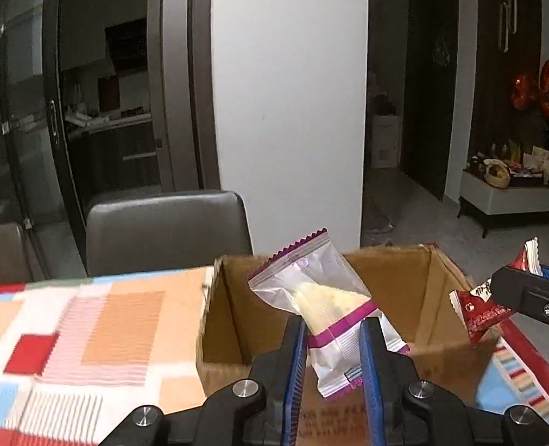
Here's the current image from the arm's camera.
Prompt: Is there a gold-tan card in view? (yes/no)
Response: no

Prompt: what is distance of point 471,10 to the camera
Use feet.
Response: The camera is 5.8 feet from point 471,10.

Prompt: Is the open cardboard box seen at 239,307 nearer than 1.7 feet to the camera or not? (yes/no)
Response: yes

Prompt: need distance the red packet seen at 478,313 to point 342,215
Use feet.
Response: 4.4 feet or so.

